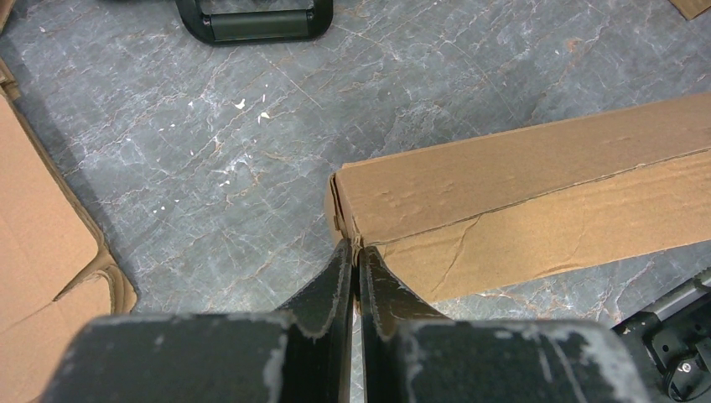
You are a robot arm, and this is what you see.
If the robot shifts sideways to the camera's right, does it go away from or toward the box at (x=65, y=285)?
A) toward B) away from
B)
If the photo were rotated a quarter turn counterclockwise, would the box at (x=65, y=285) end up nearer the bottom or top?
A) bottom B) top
A)
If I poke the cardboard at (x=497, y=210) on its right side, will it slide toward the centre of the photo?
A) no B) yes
B)
